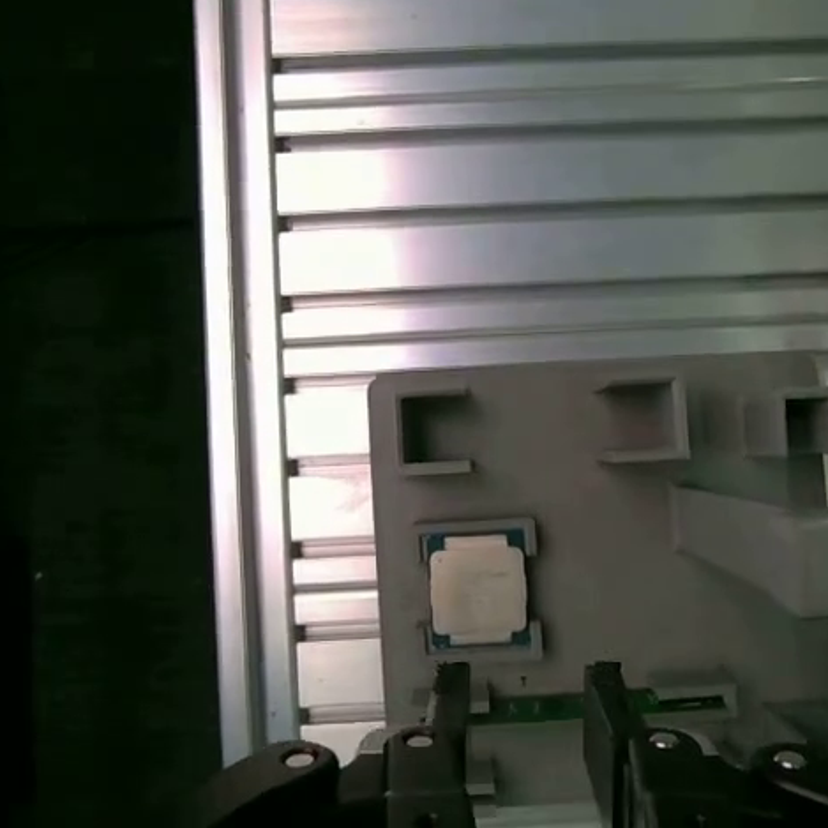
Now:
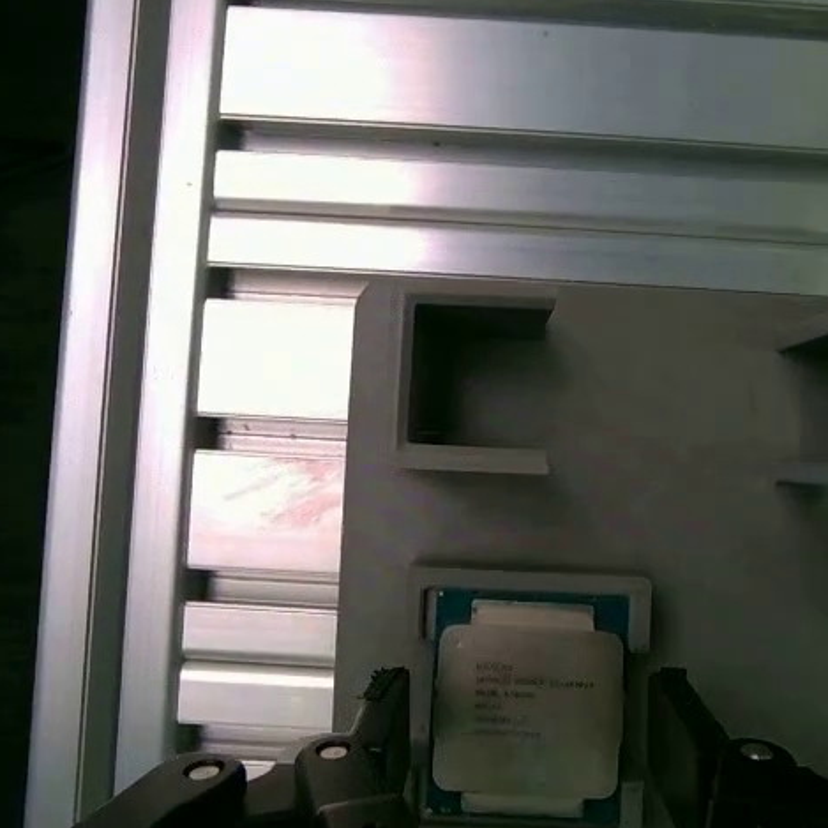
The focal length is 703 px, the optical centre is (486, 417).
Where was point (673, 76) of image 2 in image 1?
[525, 247]
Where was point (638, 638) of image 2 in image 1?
[530, 549]
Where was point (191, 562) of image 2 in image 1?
[293, 539]
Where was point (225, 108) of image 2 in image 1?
[283, 291]
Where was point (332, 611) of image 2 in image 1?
[372, 556]
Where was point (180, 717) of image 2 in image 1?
[297, 621]
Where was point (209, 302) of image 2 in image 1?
[286, 397]
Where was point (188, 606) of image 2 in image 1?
[294, 562]
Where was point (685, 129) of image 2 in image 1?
[534, 275]
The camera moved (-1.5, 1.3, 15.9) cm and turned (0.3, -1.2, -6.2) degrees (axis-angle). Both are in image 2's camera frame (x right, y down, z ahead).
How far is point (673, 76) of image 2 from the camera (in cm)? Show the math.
In image 1: (525, 247)
Lens distortion: small
Corrected for the turn = (525, 247) rotated by (-0.3, 1.2, 6.2) degrees = (558, 257)
Parallax in y = 257 − 76 = 181 px
Pixels from centre = 257 − 417 = -160 px
Depth = (focal length × move down − pixels from centre × move ahead) / parallax = (703 × 1.3 − (-160) × 15.9) / 181 = (913.9 − (-2544)) / 181 = 3457.9 / 181 = 19.1 cm
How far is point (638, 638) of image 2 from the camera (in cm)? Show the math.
In image 1: (530, 549)
Lens distortion: small
Corrected for the turn = (530, 549) rotated by (-0.3, 1.2, 6.2) degrees = (530, 558)
Parallax in x = 530 − 638 = -108 px
Pixels from centre = 530 − 486 = 44 px
Depth = (focal length × move right − pixels from centre × move ahead) / parallax = (703 × (-1.5) − 44 × 15.9) / (-108) = (-1054.5 − 699.6) / (-108) = -1754.1 / (-108) = 16.2 cm
